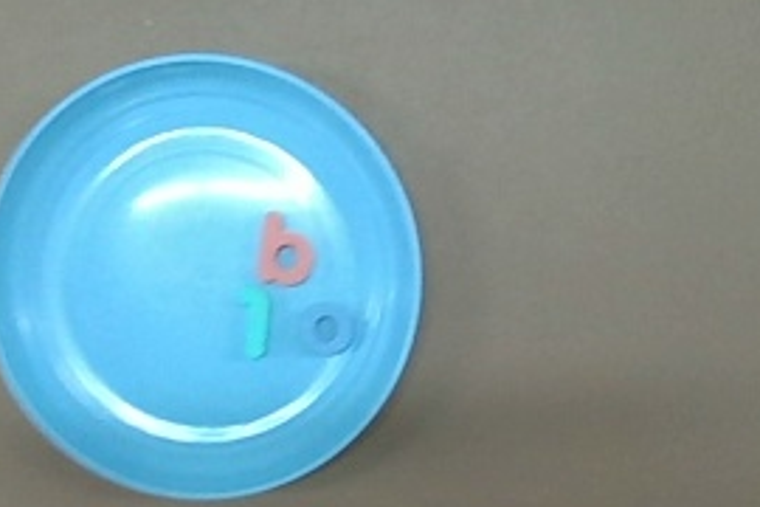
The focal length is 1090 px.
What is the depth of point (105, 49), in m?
0.50
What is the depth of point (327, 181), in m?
0.50
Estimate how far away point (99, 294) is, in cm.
51.0
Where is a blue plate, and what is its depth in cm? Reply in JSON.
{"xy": [198, 283], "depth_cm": 50.8}
